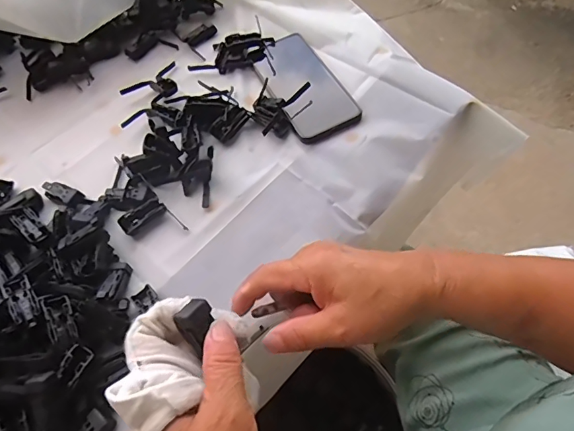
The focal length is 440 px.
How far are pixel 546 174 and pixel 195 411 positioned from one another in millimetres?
1026

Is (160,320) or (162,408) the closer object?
(162,408)

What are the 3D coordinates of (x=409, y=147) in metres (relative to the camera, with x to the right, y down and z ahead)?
(0.128, -0.072, 0.462)

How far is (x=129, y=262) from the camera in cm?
43.6

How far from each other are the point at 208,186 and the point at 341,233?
151 mm

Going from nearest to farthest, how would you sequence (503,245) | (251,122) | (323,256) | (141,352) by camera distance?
(141,352)
(323,256)
(251,122)
(503,245)

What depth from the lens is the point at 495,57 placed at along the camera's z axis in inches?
50.19

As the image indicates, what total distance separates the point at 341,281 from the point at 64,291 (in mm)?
263

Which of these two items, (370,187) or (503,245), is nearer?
(370,187)

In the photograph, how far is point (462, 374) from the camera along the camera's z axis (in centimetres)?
48.0

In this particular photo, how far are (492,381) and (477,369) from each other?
18mm

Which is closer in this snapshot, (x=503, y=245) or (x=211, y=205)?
(x=211, y=205)

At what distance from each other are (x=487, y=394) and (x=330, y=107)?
0.347 metres

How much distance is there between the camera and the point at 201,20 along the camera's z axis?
2.043ft

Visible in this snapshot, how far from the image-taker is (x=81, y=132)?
533 millimetres

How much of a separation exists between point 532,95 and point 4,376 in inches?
50.74

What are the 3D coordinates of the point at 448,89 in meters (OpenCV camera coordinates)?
(0.184, -0.144, 0.502)

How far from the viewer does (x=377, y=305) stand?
0.276 m

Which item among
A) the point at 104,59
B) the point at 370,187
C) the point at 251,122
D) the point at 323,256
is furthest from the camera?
the point at 104,59

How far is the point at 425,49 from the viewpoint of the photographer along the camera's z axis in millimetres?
1305

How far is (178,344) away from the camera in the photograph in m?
0.272

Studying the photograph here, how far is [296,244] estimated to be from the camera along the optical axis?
1.384 ft

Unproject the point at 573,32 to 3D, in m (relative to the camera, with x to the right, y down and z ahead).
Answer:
(0.846, -0.541, 1.300)
